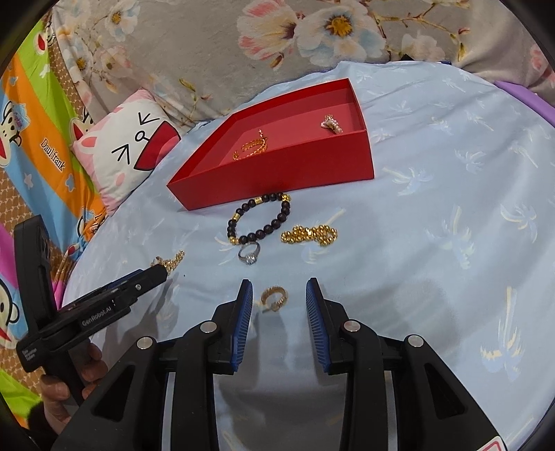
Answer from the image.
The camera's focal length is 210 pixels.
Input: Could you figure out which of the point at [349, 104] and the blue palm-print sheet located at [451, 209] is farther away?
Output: The point at [349, 104].
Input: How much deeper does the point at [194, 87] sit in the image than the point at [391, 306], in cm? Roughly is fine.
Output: About 42 cm.
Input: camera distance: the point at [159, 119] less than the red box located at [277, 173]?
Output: No.
